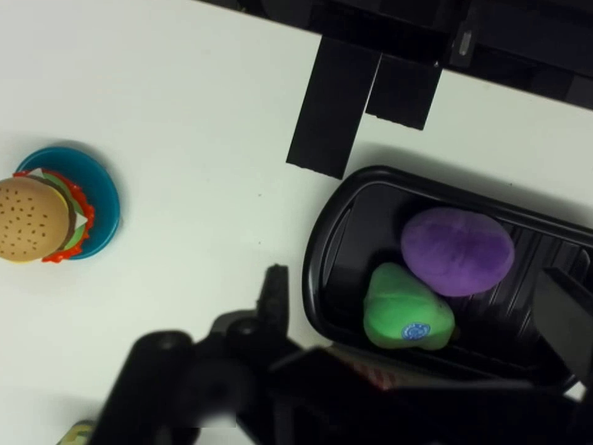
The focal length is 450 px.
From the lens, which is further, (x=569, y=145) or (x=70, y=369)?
(x=70, y=369)

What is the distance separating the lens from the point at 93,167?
1.329ft

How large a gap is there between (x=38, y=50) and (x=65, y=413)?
0.338 metres

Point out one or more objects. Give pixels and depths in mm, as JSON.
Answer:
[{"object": "black tray", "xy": [320, 246], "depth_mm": 374}, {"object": "burger toy", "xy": [23, 219], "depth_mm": 361}, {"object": "green toy", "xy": [409, 308], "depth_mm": 333}, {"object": "purple toy", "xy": [459, 250], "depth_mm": 321}]

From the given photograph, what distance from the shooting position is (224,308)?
41.7cm

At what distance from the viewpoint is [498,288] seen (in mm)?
386

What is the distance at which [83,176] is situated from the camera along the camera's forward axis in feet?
1.335

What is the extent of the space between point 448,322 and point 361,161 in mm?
150

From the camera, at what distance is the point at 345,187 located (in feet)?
1.182

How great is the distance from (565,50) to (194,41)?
0.321m

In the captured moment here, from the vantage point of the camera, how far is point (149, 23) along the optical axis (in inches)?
15.15

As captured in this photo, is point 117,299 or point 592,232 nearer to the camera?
point 592,232

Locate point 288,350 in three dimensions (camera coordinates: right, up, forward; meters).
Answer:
(-0.002, -0.029, 0.101)

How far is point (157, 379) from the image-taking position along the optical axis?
0.318ft

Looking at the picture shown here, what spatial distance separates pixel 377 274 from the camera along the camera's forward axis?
14.46 inches

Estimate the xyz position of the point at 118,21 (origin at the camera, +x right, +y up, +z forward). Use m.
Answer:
(-0.148, 0.167, 0.387)

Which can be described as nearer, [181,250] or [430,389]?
[430,389]

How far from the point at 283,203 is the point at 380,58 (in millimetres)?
145
